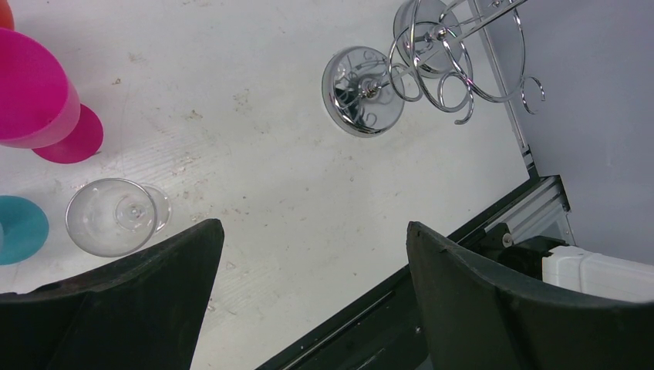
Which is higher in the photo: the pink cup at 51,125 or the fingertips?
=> In the photo, the pink cup at 51,125 appears higher than the fingertips.
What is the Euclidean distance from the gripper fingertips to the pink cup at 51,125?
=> Estimated at 0.234 metres.
